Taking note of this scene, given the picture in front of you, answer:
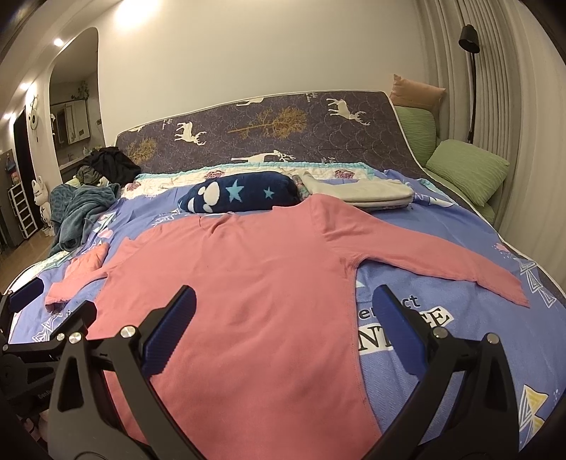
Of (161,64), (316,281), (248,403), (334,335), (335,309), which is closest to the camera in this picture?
(248,403)

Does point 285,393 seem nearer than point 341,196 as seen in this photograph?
Yes

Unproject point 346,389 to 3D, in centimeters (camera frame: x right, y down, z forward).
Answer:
(5.5, 14.5, 14.5)

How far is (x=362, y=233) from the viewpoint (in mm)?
356

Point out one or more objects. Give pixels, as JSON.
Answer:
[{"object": "bed", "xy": [495, 315]}]

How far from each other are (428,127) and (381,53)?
634mm

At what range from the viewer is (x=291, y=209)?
1.490 ft

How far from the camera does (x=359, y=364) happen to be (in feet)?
0.540

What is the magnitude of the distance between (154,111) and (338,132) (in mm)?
1337

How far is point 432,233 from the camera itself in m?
0.364

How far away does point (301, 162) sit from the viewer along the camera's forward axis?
98.5cm

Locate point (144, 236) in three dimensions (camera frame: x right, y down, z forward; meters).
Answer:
(-0.311, 0.029, 0.416)

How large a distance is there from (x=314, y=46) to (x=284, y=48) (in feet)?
0.658

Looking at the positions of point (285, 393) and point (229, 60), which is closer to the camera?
point (285, 393)

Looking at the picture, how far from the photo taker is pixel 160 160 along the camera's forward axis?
1.144m

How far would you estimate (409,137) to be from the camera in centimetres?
110.8

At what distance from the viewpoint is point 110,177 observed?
0.966 meters

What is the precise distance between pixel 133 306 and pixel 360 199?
431 mm
